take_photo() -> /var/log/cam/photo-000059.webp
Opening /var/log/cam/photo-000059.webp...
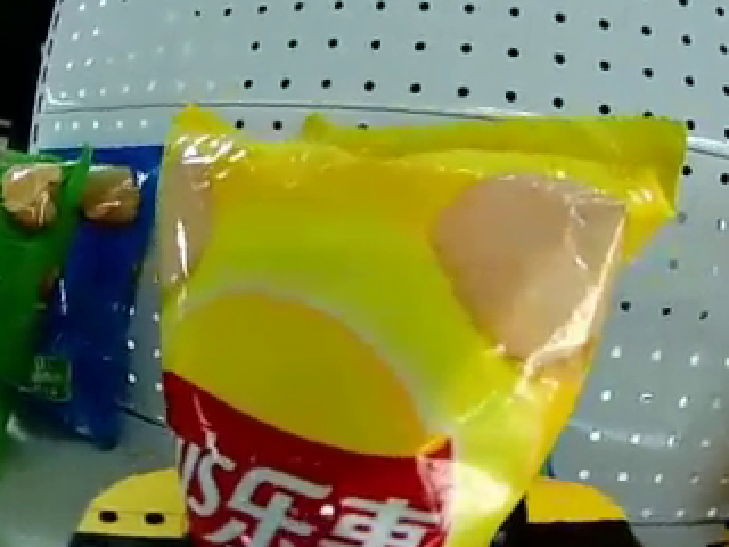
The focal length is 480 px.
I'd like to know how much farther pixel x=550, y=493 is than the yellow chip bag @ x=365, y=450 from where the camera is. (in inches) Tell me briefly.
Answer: 1.3 inches farther.
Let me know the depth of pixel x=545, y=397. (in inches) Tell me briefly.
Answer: 2.6 inches.
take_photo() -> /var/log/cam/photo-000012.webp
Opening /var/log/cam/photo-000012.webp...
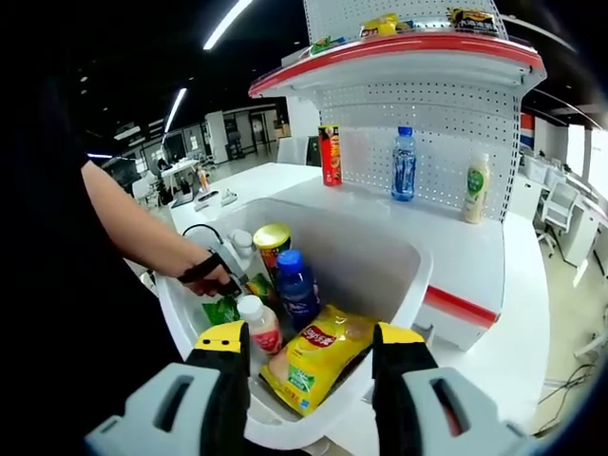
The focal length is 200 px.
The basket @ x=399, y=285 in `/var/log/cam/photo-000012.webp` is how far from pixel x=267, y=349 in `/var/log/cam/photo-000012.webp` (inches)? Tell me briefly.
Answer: Roughly 9.6 inches.
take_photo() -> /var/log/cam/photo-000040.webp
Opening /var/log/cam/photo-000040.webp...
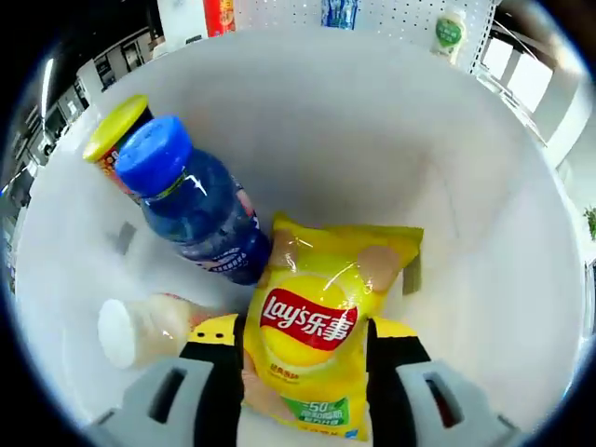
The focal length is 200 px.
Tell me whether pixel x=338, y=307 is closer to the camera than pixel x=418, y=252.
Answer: yes
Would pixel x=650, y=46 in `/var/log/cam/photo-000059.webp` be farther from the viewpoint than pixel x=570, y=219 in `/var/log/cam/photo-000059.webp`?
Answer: yes
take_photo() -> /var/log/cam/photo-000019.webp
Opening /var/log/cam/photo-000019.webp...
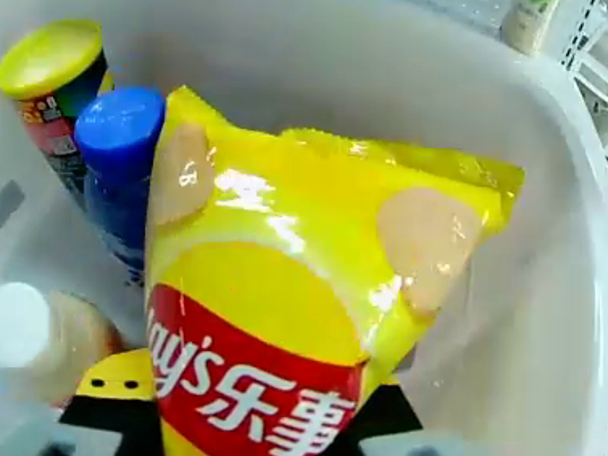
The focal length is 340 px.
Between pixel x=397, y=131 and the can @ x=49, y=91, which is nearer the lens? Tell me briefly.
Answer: It's the can @ x=49, y=91.
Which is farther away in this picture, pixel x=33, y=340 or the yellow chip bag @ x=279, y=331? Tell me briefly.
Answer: Pixel x=33, y=340 is the more distant one.
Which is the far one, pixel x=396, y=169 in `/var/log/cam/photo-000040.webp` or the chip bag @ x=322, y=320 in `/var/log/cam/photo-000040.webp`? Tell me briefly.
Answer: Pixel x=396, y=169 in `/var/log/cam/photo-000040.webp` lies farther out.
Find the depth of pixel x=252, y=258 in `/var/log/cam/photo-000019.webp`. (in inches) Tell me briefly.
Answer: Roughly 2.7 inches from the viewpoint.
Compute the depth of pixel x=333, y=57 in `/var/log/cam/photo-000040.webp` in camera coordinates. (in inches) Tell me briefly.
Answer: The camera is 3.6 inches from pixel x=333, y=57 in `/var/log/cam/photo-000040.webp`.
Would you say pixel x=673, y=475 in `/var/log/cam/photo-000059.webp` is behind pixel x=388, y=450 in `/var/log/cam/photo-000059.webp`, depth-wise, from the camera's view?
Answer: yes
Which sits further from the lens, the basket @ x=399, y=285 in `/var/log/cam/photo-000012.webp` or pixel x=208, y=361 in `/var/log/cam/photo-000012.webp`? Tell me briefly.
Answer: My answer is the basket @ x=399, y=285 in `/var/log/cam/photo-000012.webp`.
